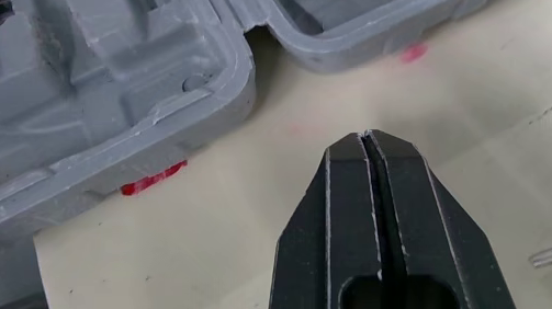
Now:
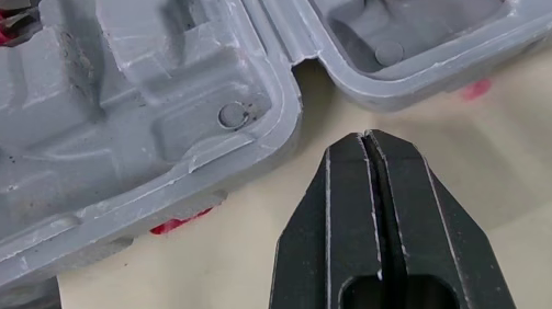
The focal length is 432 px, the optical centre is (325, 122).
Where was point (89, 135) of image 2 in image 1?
[61, 107]
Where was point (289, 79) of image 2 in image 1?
[241, 41]
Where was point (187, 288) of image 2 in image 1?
[156, 238]
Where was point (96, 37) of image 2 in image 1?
[65, 22]
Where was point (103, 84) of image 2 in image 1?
[73, 64]
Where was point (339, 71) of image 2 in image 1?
[285, 34]
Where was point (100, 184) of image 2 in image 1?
[72, 151]
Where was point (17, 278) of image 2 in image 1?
out of view
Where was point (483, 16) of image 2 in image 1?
out of view
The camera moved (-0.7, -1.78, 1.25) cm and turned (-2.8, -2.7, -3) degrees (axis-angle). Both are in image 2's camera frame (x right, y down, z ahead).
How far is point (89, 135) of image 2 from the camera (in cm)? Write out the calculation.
Match in image 1: (61, 107)
Lens distortion: small
Without the rotation = (61, 107) rotated by (2.8, 2.7, 3) degrees = (89, 74)
Shift in y = 74 - 135 = -61 px
Pixels from centre = 74 - 122 = -48 px
Depth = (focal length · move down - pixels from centre · move ahead) / shift = (432 · (-1.78) - (-48) · 1.25) / (-61) = (-768.96 - (-60)) / (-61) = -708.96 / (-61) = 11.6 cm
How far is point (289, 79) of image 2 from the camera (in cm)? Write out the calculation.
Match in image 1: (241, 41)
Lens distortion: small
Without the rotation = (241, 41) rotated by (2.8, 2.7, 3) degrees = (266, 16)
Shift in y = 16 - 79 = -63 px
Pixels from centre = 16 - 122 = -106 px
Depth = (focal length · move down - pixels from centre · move ahead) / shift = (432 · (-1.78) - (-106) · 1.25) / (-63) = (-768.96 - (-132.5)) / (-63) = -636.46 / (-63) = 10.1 cm
